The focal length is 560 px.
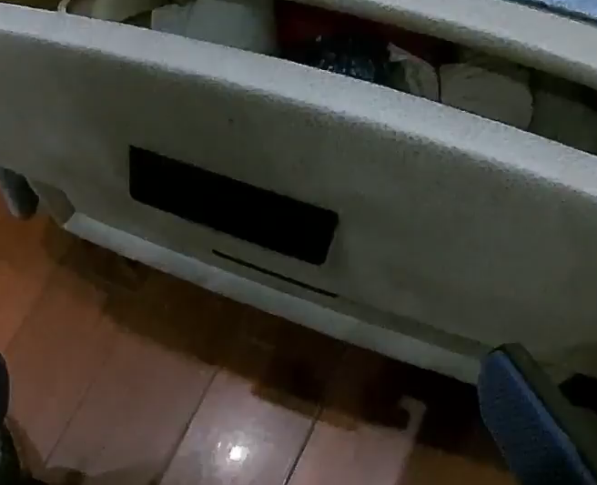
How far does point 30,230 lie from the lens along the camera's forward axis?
63.3 centimetres

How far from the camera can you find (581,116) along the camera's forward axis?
290 millimetres

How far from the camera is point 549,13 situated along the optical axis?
0.553 feet

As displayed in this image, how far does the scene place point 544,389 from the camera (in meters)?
0.096

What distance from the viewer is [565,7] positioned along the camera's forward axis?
0.541 ft

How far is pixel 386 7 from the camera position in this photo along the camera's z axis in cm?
17.5

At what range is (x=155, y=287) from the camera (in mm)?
590

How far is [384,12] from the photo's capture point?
6.94 inches

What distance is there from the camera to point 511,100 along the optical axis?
0.922ft
